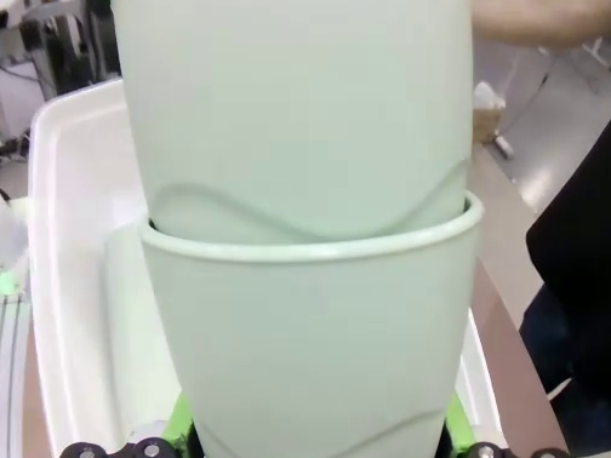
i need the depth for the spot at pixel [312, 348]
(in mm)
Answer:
~72 mm
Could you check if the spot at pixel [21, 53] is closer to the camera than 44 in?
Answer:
No
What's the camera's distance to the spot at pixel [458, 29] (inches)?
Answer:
~2.7 in
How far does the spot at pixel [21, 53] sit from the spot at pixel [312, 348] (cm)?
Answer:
~237.9 cm
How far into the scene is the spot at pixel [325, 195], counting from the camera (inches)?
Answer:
~2.6 in
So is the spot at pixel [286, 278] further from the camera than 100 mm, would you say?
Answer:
No
